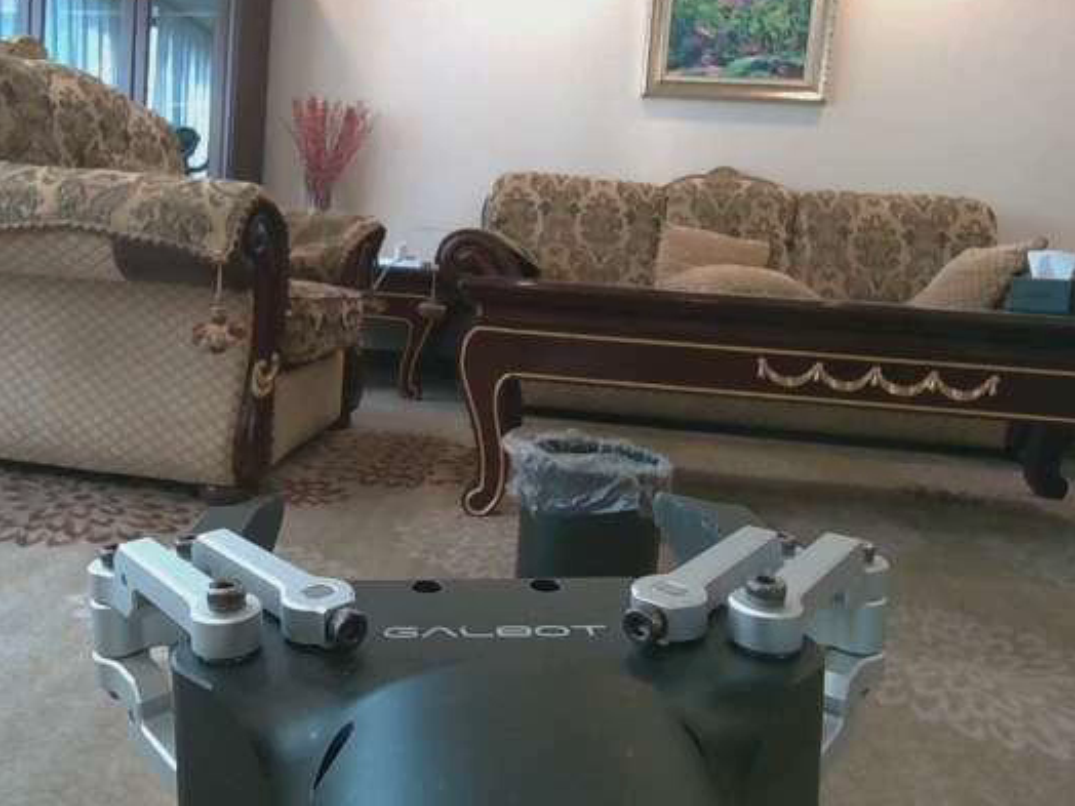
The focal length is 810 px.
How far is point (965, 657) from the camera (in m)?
1.208
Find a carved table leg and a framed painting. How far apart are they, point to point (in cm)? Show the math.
Carved table leg: at (1045, 441), depth ≈ 220.7 cm
Framed painting: at (739, 17), depth ≈ 360.6 cm
Gap in the image plane ≈ 173.2 cm
Depth gap = 360.6 - 220.7 = 139.9 cm
Total distance = √(gap in the image plane² + depth gap²) = √(173.2² + 139.9²) = 222.6 cm
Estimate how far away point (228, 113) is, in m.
3.607
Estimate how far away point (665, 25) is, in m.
3.663
